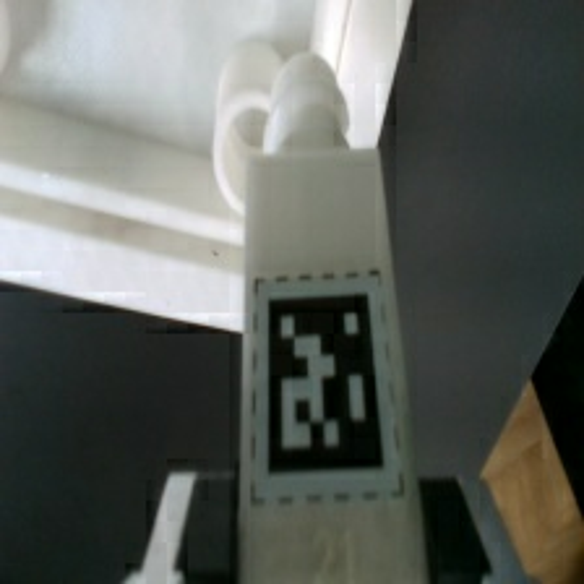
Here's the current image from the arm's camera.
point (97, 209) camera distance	17.3 centimetres
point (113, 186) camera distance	17.4 centimetres
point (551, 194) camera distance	21.5 centimetres
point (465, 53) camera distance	18.1 centimetres
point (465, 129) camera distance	19.6 centimetres
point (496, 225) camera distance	22.1 centimetres
